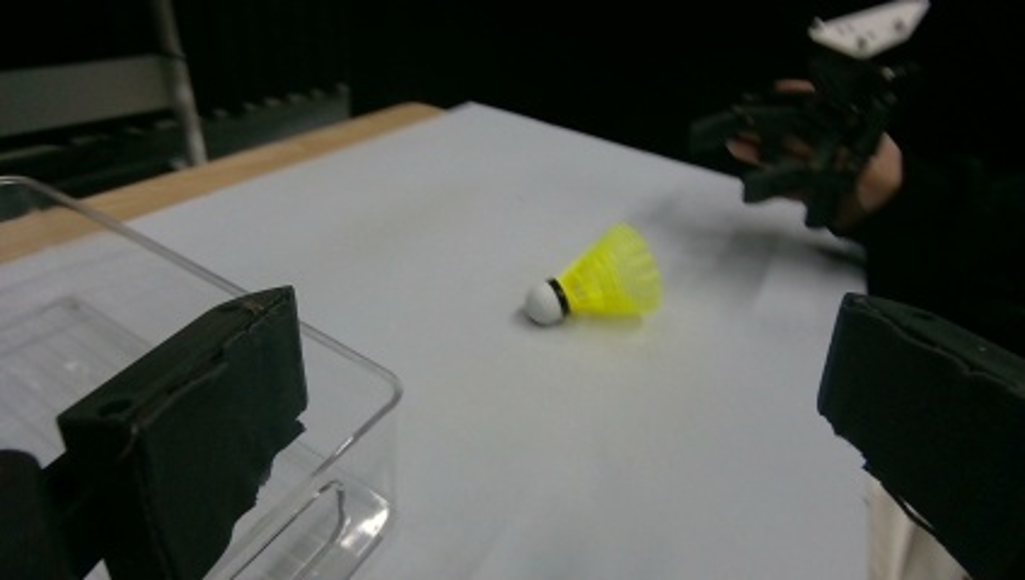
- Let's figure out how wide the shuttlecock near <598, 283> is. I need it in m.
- It's about 0.049 m across.
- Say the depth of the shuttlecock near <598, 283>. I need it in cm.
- Around 33.7 cm.
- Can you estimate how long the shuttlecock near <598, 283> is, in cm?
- I make the shuttlecock near <598, 283> about 7.5 cm.
